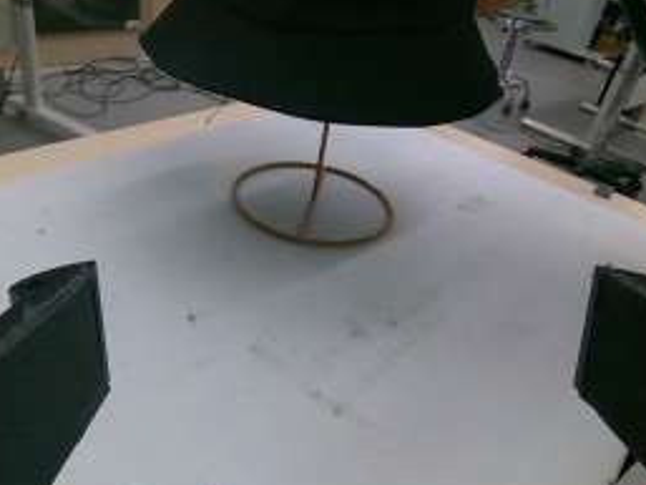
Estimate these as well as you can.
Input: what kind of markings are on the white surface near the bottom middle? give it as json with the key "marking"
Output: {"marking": "faint brownish smudges and scuffs"}
Input: Give the 3D distance separating the hat located at column 325, row 21 and pixel column 596, row 327.
Output: 32.5 cm.
Input: Give me the depth of pixel column 599, row 51.
Output: 444.0 cm.
Input: Check which of the hat located at column 325, row 21 and pixel column 596, row 327 is farther from the camera.
Output: The hat located at column 325, row 21.
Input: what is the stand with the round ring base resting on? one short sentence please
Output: the stand is resting on a white tabletop.
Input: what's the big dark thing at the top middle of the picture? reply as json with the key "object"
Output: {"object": "black bucket hat"}
